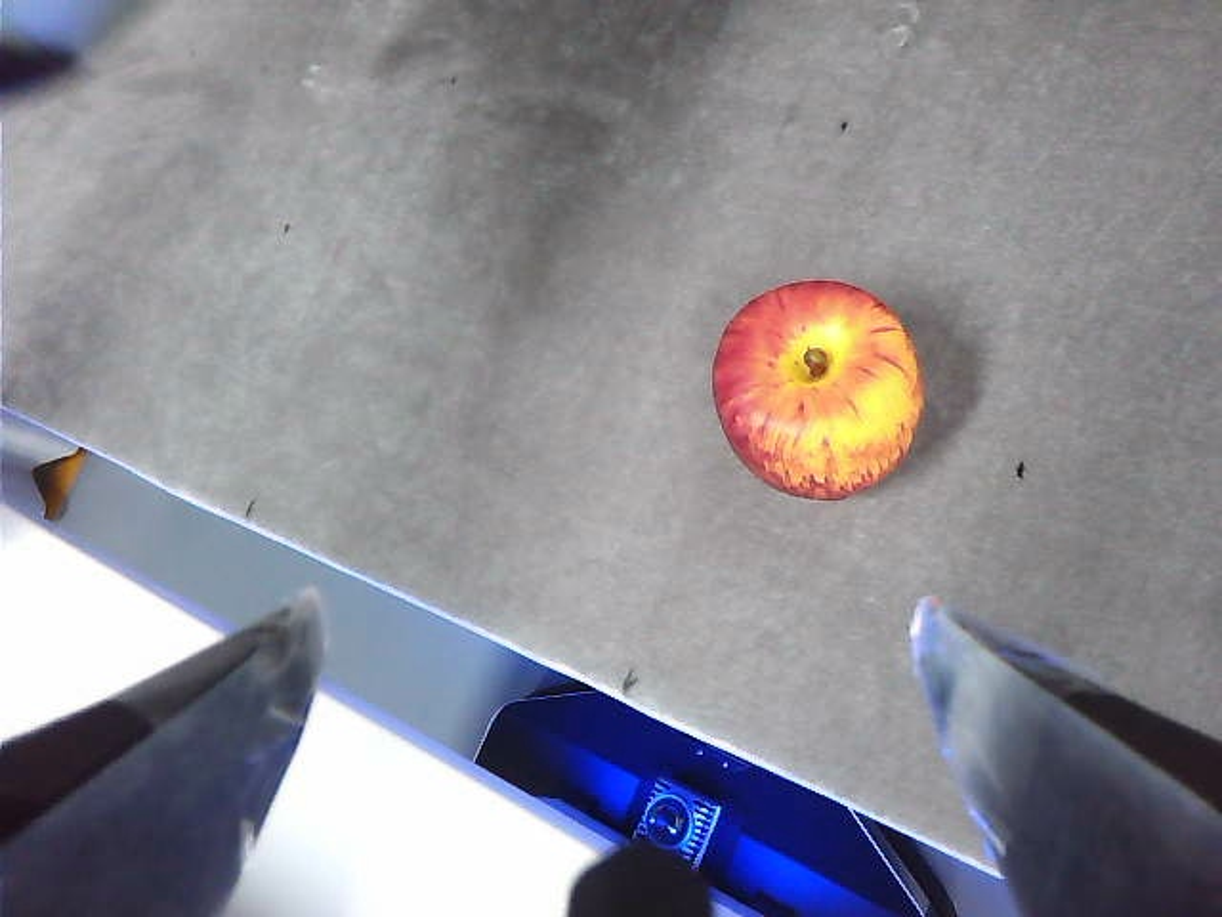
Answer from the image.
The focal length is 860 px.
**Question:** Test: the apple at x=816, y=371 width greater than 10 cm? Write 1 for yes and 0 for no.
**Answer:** 0

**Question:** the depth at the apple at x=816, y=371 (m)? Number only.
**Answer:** 0.282

